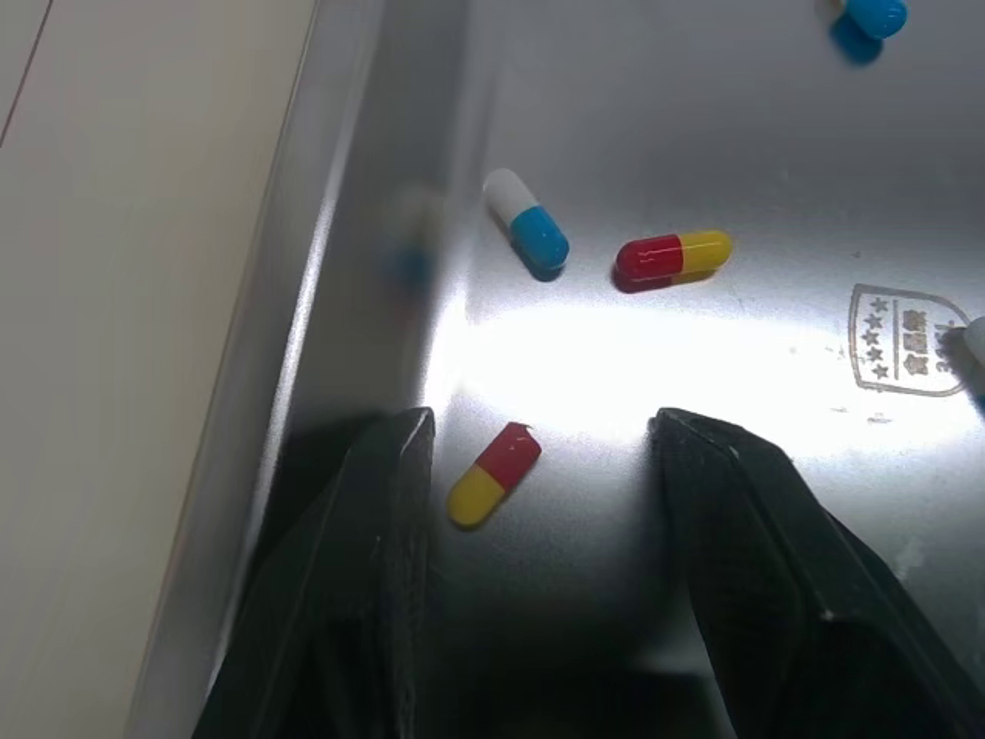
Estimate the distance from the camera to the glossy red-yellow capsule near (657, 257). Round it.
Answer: The camera's distance to the glossy red-yellow capsule near (657, 257) comes out to 4 inches.
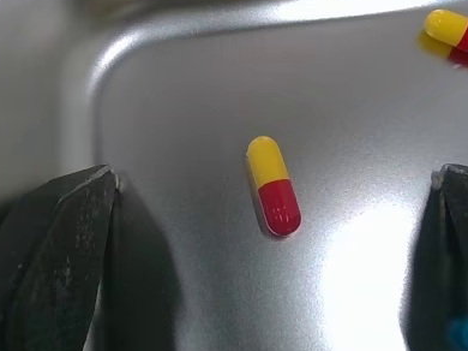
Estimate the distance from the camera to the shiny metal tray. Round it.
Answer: The camera's distance to the shiny metal tray comes out to 5 inches.
